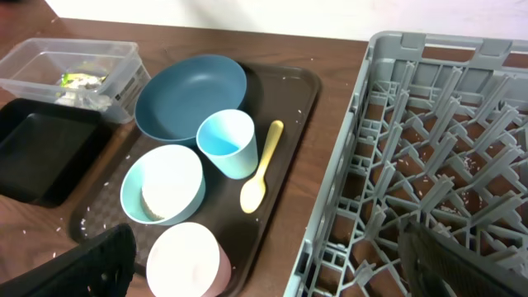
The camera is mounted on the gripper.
Q: With x growing to the right, is centre_x minus the bowl located at (166, 173)'s x less than zero?
1) no
2) yes
A: 1
Q: The bowl located at (166, 173) should sit in the middle of the final image. Adding canvas is not allowed, only trimming: which side, left or right?
1) left
2) right
A: 2
